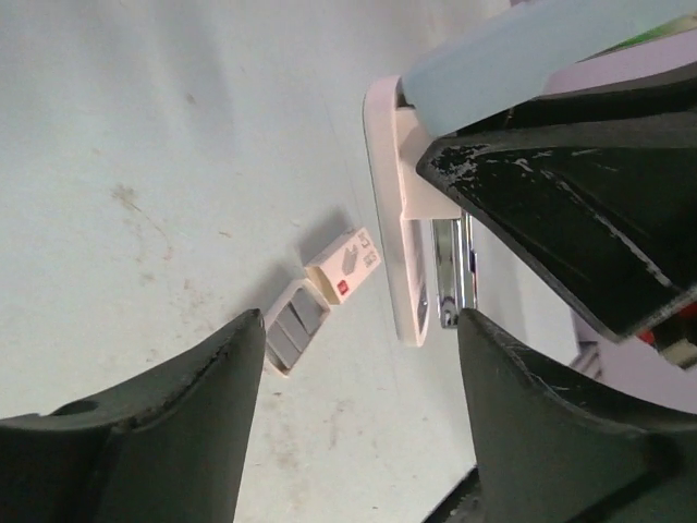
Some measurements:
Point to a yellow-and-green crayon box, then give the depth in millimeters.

The camera can't see the yellow-and-green crayon box from here.

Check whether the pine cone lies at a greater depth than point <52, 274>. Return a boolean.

I don't see the pine cone anywhere in the frame.

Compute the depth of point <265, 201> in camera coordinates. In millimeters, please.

Close to 292 millimetres.

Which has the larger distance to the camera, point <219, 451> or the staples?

That would be the staples.

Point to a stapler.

<412, 272>

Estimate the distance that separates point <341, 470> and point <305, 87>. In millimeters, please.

Just about 263 millimetres.

